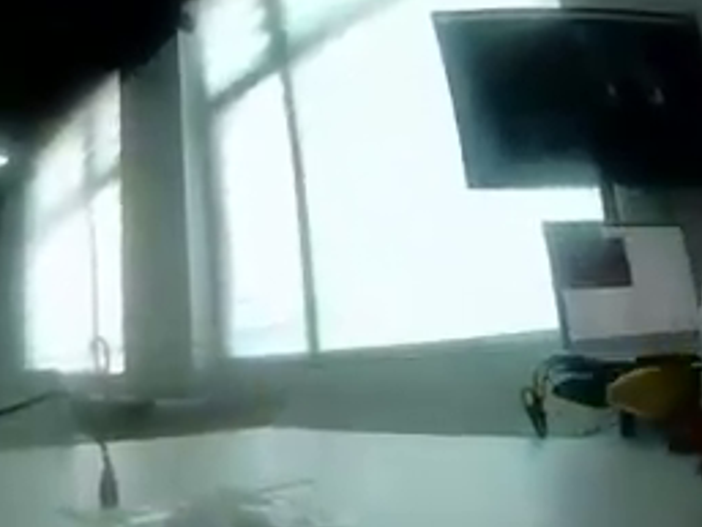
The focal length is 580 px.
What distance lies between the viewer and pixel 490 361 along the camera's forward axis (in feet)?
5.119

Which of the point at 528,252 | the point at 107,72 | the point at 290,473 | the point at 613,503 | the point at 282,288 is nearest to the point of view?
the point at 613,503

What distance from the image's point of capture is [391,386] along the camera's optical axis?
5.874 ft

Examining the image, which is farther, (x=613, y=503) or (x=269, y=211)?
(x=269, y=211)

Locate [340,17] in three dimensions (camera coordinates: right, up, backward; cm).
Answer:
(1.5, 90.3, -201.3)

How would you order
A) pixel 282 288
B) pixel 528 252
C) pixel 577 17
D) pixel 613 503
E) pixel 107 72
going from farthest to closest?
pixel 107 72
pixel 282 288
pixel 528 252
pixel 577 17
pixel 613 503

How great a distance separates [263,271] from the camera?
2.252 meters

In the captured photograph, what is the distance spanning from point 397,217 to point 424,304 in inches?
11.40

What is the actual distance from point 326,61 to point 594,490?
1.848 metres

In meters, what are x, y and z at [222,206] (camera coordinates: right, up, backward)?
(-0.541, 0.252, -2.453)

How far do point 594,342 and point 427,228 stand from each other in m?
0.827

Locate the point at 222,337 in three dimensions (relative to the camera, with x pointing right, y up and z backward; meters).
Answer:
(-0.540, -0.310, -2.383)

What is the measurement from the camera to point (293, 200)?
7.081ft

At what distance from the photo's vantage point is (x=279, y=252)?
2.200 m

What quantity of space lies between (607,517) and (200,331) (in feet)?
7.385

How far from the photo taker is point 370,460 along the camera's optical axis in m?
0.759

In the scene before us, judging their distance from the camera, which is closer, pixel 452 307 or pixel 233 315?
pixel 452 307

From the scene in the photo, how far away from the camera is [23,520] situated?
435mm

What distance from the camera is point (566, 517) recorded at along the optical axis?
0.420 metres

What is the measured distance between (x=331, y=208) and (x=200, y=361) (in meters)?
0.960

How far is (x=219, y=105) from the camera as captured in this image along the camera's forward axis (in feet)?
8.171

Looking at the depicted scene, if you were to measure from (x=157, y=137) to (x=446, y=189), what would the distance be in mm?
1641
